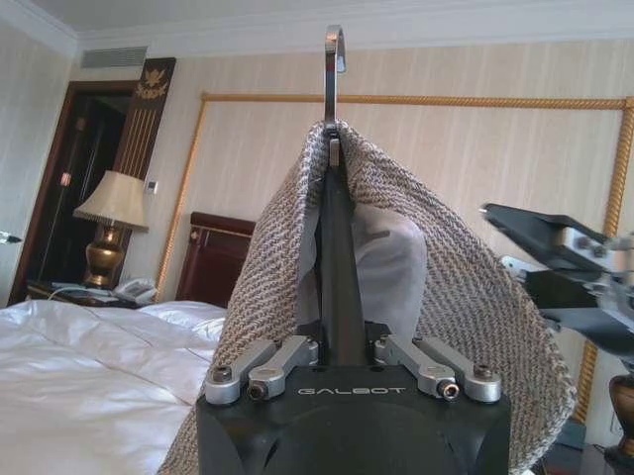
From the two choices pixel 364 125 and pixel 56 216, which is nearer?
pixel 364 125

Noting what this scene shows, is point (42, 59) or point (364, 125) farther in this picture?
point (42, 59)

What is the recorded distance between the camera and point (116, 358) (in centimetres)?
113.2

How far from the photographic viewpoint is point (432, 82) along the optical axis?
2.02 metres

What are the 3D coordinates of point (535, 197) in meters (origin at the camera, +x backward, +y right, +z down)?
(-1.738, 0.967, -0.202)

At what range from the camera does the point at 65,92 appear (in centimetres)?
323.8

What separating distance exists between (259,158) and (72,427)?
1.83 meters

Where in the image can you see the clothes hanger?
(339,288)

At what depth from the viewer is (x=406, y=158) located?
2.01 metres

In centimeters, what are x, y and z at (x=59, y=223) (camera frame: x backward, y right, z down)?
(-324.1, -217.1, -16.1)

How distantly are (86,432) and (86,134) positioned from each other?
3.29 metres

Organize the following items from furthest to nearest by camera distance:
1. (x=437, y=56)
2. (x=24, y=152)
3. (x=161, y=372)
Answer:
(x=24, y=152) > (x=437, y=56) > (x=161, y=372)

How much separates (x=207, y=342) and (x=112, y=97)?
104.96 inches

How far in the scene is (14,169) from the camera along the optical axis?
3.01 meters

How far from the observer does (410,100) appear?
204.7cm

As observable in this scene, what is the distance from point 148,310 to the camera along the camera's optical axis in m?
1.88

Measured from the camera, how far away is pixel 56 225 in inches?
127.03

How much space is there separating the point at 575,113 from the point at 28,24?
12.245 ft
